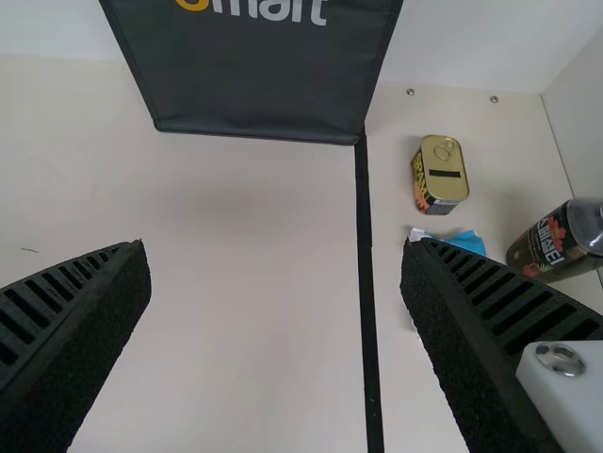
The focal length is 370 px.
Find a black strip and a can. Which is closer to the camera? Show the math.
Black strip: at (361, 151), depth ≈ 53.6 cm
Can: at (438, 164), depth ≈ 48.2 cm
Comparison: 48.2 < 53.6
Closer: can
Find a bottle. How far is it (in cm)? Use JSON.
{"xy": [562, 247], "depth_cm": 38.7}
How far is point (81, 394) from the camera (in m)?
0.077
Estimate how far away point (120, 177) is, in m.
0.490
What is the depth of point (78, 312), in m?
0.080
